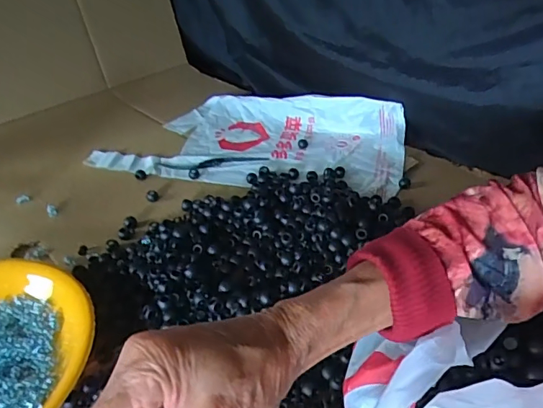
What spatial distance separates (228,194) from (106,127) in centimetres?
32.1

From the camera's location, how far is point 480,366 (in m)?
0.318

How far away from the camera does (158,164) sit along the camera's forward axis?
0.700 meters

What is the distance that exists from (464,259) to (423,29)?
0.458 metres

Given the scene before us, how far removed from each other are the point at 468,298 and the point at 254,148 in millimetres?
495

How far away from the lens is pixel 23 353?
1.377 ft

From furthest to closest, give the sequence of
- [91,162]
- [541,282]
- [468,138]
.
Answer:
[91,162] → [468,138] → [541,282]

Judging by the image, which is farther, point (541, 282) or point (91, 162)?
point (91, 162)

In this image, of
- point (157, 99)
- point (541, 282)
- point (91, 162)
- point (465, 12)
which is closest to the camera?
point (541, 282)

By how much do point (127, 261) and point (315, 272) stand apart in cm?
20.6

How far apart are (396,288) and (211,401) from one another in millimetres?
122

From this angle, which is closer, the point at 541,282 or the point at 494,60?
the point at 541,282

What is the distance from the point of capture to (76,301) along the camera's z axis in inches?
17.49

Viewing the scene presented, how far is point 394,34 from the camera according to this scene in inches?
26.49

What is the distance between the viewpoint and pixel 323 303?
0.814 ft

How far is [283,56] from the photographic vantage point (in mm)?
835

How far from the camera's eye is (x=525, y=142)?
58.9cm

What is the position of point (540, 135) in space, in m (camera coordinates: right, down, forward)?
(0.331, -0.085, 0.577)

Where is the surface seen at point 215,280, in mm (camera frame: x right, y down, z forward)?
(-58, 79, 488)

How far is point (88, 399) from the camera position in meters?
0.400

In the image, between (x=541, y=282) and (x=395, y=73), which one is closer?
(x=541, y=282)

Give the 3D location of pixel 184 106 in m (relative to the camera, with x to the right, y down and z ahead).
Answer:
(-0.178, -0.199, 0.956)

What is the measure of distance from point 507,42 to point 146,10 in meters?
0.752
